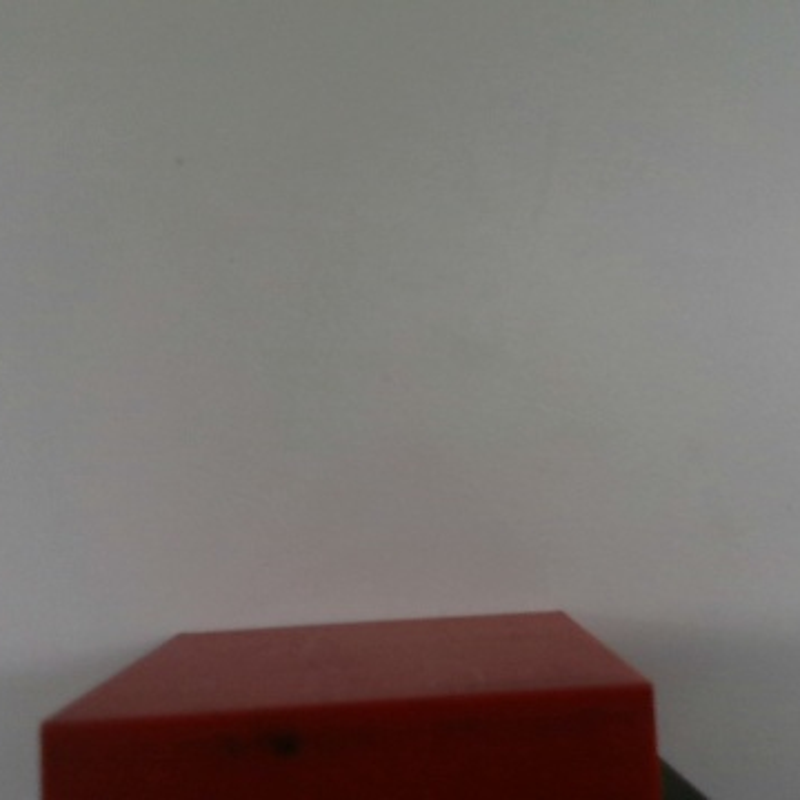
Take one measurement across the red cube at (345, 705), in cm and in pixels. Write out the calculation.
Actual size ~ 4.9 cm
Endpoints: (67, 705), (654, 705)
Size in pixels = 654 - 67 = 587 px
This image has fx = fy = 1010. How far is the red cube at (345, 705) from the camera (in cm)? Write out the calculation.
Distance = focal length * actual size / size in pixels = 1010 * 4.9 / 587 = 8.4 cm
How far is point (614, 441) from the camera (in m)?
0.11
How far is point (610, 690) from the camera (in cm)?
8.3
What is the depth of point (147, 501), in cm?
11.3
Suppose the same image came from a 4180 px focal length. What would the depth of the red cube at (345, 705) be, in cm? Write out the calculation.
Distance = focal length * actual size / size in pixels = 4180 * 4.9 / 587 = 34.9 cm
